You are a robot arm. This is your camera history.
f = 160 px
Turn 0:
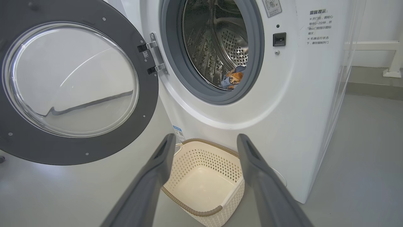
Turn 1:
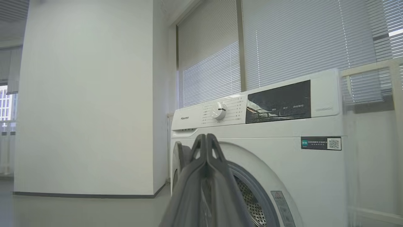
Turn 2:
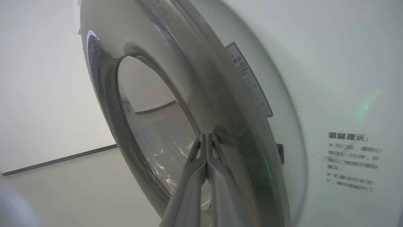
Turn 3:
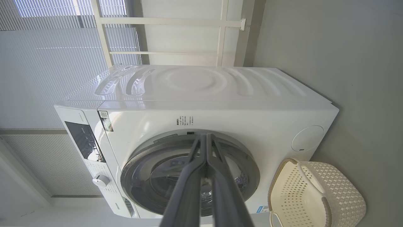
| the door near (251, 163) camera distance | 45 centimeters |
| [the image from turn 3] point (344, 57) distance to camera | 43 centimeters |
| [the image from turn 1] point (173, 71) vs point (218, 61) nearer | Point (218, 61) |
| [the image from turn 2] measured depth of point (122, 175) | 103 centimeters |
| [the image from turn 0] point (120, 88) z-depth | 48 centimeters |
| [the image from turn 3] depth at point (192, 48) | 113 centimeters |
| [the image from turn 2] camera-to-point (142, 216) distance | 69 centimeters |
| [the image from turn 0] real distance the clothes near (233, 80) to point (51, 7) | 49 centimeters |
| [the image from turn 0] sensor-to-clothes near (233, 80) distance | 48 centimeters |
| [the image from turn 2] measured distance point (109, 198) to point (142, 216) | 30 centimeters |
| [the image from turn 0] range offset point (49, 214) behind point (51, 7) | 28 centimeters |
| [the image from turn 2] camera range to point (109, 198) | 86 centimeters |
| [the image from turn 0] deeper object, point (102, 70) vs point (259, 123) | Point (102, 70) |
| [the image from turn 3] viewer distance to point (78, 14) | 90 centimeters |
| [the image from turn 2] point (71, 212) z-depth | 81 centimeters |
